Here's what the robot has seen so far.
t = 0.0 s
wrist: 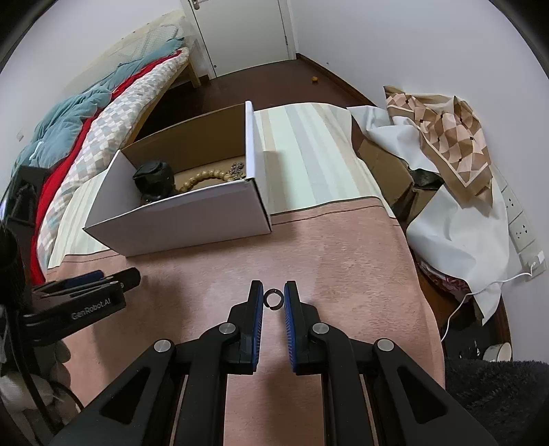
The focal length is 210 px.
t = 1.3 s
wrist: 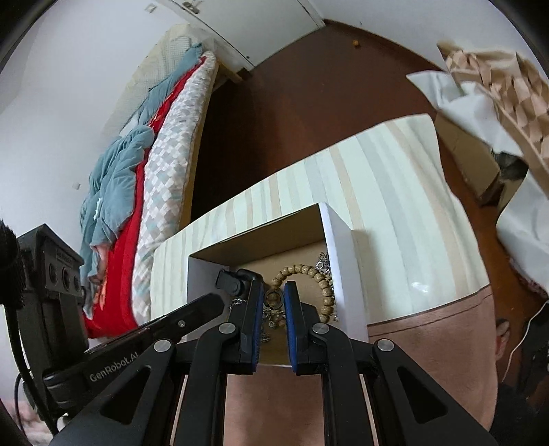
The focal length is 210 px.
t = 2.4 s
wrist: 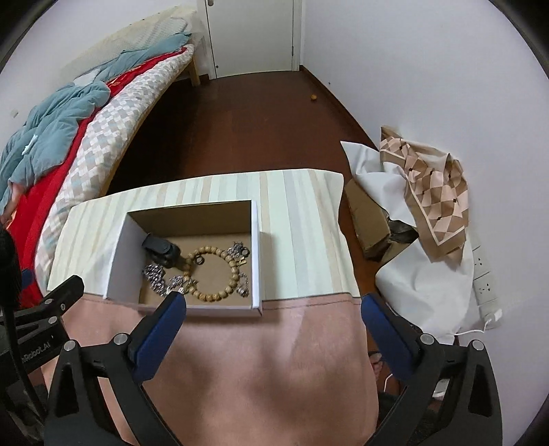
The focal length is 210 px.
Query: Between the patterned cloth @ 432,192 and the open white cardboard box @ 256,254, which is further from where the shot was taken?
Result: the patterned cloth
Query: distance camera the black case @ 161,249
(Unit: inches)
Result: 8.9 inches
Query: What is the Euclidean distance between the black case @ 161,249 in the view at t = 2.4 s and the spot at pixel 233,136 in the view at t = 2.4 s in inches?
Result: 42.5 inches
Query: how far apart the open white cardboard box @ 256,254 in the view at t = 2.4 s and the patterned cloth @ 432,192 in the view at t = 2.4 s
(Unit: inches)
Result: 24.0 inches
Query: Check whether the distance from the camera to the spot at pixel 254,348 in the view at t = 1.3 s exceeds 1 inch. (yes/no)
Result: yes
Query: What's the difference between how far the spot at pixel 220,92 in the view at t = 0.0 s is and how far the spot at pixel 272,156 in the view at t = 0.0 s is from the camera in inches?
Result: 47.3 inches
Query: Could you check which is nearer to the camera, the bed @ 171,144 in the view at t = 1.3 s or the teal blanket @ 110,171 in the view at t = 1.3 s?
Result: the bed
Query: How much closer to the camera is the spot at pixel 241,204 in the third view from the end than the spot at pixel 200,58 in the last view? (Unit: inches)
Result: 51.4 inches
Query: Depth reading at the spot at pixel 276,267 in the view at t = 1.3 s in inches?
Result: 9.8 inches
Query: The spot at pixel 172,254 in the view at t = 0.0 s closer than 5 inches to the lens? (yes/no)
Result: no
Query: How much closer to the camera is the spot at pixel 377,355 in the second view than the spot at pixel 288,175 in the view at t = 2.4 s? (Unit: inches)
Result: 11.5 inches
